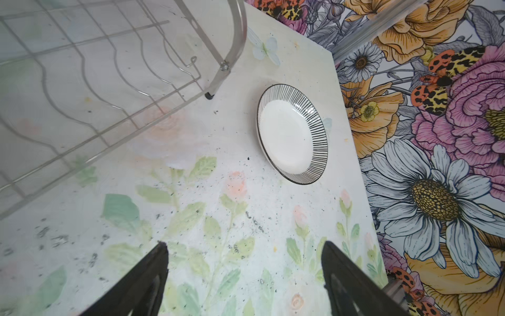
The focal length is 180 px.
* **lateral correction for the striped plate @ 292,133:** Right.
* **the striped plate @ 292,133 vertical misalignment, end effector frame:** Down by 6.0cm.
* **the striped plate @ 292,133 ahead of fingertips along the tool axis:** 32.4cm.
